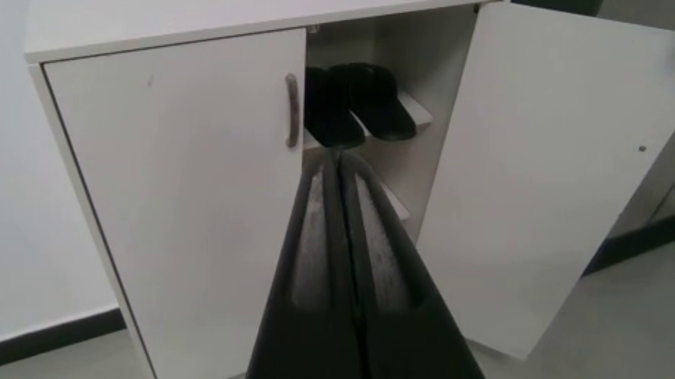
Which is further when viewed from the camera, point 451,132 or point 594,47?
point 451,132

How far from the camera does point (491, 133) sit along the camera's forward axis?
736mm

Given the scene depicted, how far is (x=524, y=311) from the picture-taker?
924 millimetres

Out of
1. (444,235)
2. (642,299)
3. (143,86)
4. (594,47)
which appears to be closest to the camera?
(143,86)

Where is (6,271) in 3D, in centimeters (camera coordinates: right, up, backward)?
(-66.8, -16.5, -88.9)

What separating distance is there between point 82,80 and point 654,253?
65.02 inches

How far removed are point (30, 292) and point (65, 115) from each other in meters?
0.687

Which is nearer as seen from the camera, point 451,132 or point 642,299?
point 451,132

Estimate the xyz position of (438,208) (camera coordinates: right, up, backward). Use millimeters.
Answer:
(178, -33, -858)

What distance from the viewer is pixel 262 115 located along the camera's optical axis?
562 mm

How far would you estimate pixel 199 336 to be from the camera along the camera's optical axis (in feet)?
2.567

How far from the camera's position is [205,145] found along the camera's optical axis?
21.69 inches

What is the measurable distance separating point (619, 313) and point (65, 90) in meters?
1.458

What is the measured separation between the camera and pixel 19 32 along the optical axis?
0.648 m

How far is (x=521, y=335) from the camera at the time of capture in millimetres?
969

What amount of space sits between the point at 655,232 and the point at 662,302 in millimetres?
209

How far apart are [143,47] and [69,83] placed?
3.16 inches

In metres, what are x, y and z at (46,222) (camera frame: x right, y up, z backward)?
(-0.565, -0.064, -0.863)

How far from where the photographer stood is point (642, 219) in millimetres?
1364

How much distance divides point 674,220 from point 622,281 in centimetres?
25.3

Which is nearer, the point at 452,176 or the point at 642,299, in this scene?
the point at 452,176

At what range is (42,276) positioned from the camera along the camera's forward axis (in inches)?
36.80

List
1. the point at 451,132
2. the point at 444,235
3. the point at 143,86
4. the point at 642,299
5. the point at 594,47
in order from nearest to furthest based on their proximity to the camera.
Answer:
the point at 143,86 → the point at 594,47 → the point at 451,132 → the point at 444,235 → the point at 642,299
